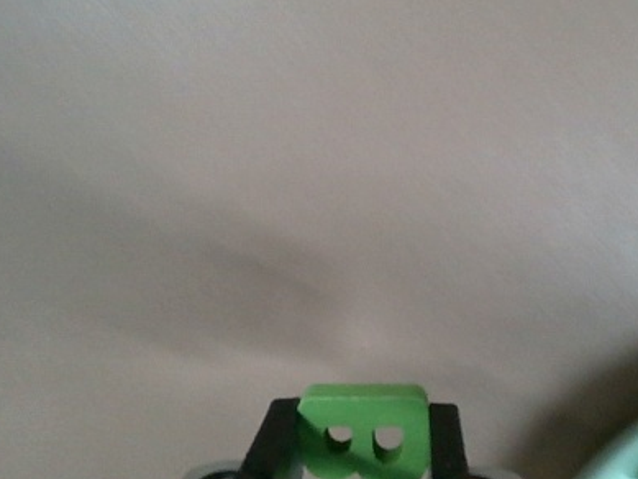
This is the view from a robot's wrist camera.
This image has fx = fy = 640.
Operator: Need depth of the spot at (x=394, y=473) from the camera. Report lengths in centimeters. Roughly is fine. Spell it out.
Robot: Fifteen centimetres.
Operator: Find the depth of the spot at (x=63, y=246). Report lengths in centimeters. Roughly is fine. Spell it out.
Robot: Twenty-one centimetres.
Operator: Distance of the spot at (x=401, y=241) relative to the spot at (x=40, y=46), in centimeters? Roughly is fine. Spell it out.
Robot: Twelve centimetres.
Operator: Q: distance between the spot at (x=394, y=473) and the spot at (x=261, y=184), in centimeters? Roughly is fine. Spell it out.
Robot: Ten centimetres.
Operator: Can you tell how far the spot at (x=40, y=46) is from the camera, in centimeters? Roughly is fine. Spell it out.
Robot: Twenty centimetres.
